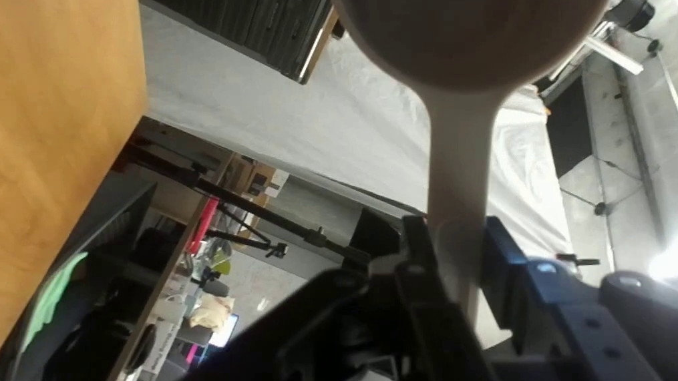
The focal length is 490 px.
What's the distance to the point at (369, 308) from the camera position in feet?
0.4 feet.

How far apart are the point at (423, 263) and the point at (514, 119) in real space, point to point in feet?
8.1 feet.

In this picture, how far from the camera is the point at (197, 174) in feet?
3.2 feet.

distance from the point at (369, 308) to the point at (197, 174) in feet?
3.0 feet.

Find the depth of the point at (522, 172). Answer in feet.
7.3 feet.

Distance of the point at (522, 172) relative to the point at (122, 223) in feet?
5.7 feet.

